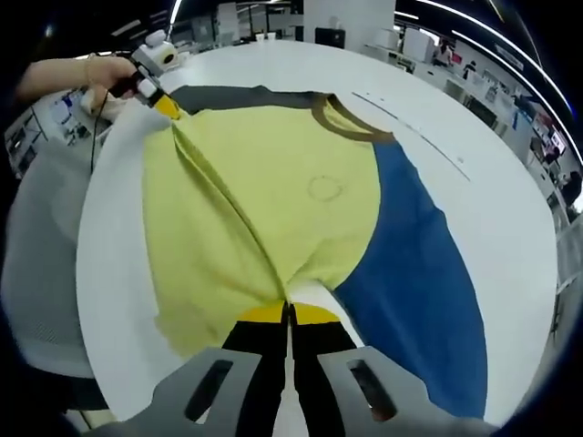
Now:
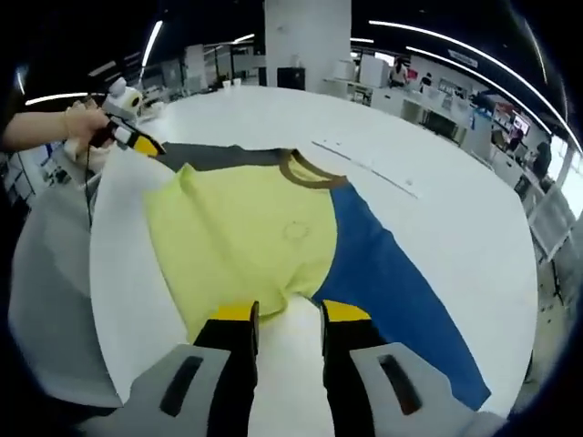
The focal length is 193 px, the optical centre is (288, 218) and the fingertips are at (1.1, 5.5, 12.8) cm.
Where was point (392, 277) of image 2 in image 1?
[436, 270]
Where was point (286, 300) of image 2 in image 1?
[295, 288]
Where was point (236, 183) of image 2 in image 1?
[255, 123]
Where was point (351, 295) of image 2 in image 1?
[383, 290]
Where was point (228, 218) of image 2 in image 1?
[237, 163]
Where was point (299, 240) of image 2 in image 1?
[328, 201]
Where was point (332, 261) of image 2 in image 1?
[370, 238]
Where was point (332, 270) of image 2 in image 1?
[368, 253]
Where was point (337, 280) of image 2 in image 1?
[371, 269]
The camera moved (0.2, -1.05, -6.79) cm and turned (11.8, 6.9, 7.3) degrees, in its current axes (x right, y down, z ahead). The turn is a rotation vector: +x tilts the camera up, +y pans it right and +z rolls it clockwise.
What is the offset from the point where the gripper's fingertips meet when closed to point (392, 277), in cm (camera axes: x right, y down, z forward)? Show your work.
Match in image 1: (436, 270)
Lens distortion: too large to triangulate
Depth ≈ 20.1 cm
Right of the camera ≈ 12.4 cm
Down from the camera ≈ 7.1 cm
Offset = (right, down, depth) - fingertips = (12.4, 7.1, 20.1) - (1.1, 5.5, 12.8) = (11.3, 1.6, 7.3) cm
Would the fingertips close on that exact spot? no
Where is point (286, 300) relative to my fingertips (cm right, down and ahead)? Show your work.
Match in image 1: (295, 288)
Lens distortion: too large to triangulate
Depth ≈ 18.8 cm
Right of the camera ≈ -0.2 cm
Down from the camera ≈ 8.6 cm
Offset = (right, down, depth) - fingertips = (-0.2, 8.6, 18.8) - (1.1, 5.5, 12.8) = (-1.3, 3.1, 6.0) cm
Would the fingertips close on that exact spot? no
